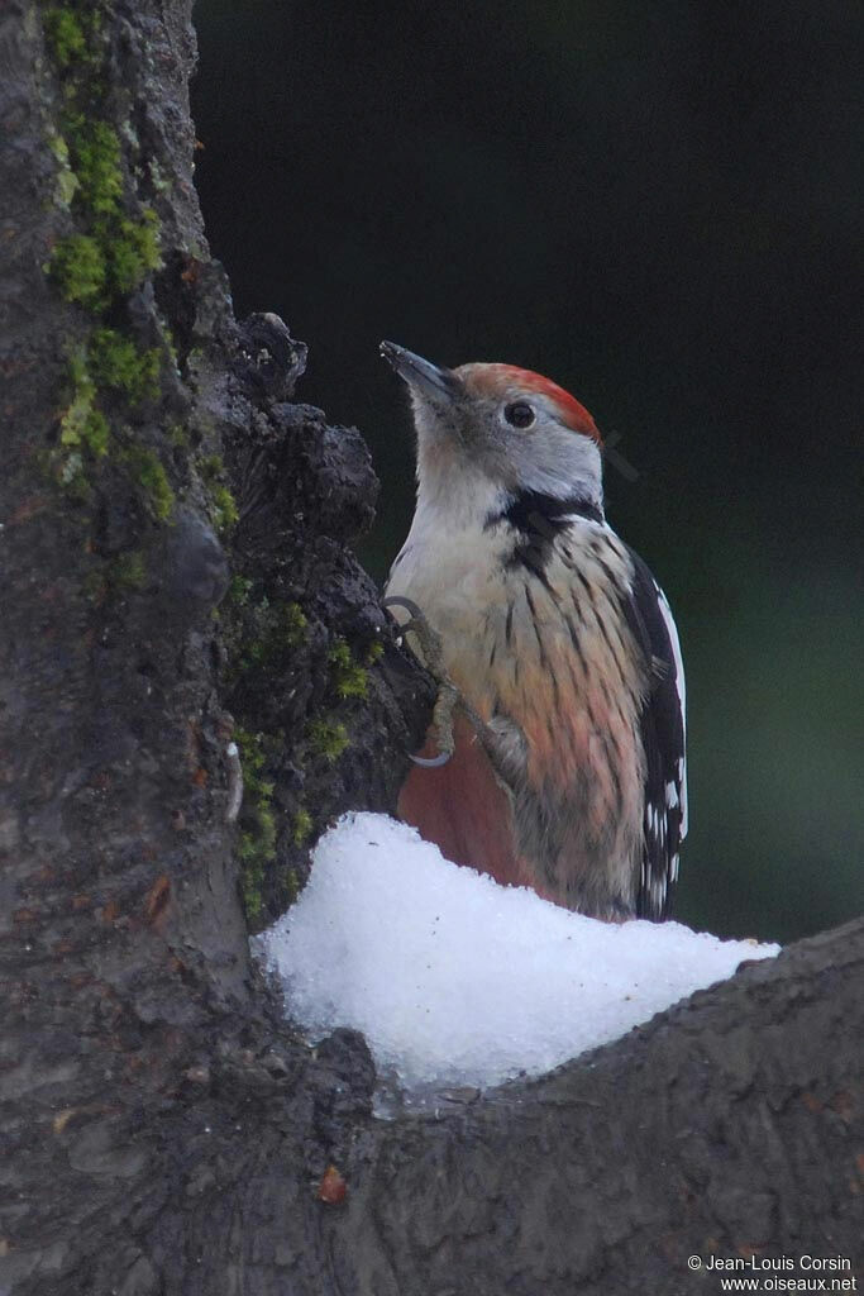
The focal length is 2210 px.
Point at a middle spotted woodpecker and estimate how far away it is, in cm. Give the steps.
Location: (540, 649)
Edges: (475, 366), (602, 918)
Apparent size = sqrt((602 - 475)^2 + (918 - 366)^2) = 566 px
Physical size ≈ 11.3 cm
Depth = focal length * physical size / apparent size = 2210 * 11.3 / 566 = 44.1 cm
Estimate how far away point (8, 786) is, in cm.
26.2
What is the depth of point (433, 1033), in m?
0.282
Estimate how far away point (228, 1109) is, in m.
0.268
